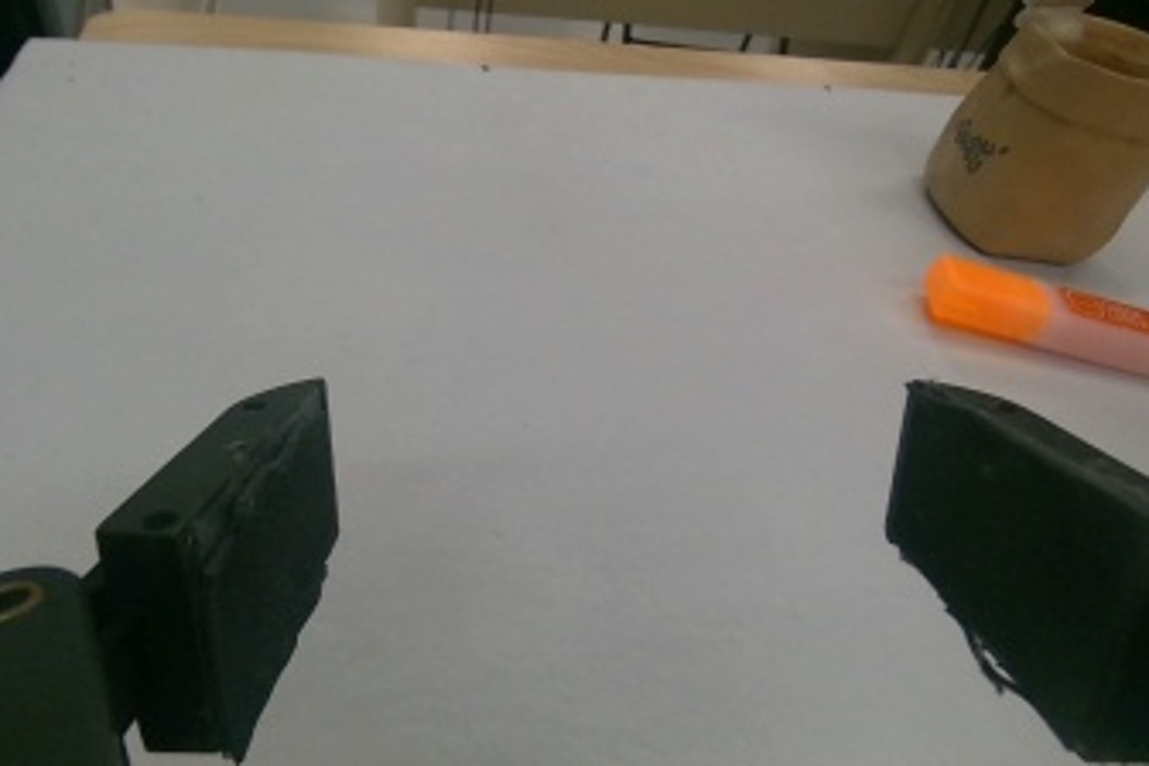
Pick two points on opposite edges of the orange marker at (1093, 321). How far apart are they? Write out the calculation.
Actual size ≈ 2.3 cm
Edges: (1084, 359), (1099, 299)
Apparent size = √((1099 − 1084)² + (359 − 299)²) = 62 px
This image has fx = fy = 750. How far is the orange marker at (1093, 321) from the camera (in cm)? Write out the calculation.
Distance from the camera = focal length × actual size / apparent size = 750 × 2.3 / 62 = 27.8 cm
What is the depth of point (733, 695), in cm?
15.8
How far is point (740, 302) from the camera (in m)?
0.263
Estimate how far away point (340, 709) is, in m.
0.144
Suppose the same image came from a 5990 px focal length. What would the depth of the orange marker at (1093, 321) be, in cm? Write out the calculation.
Distance from the camera = focal length × actual size / apparent size = 5990 × 2.3 / 62 = 222.2 cm
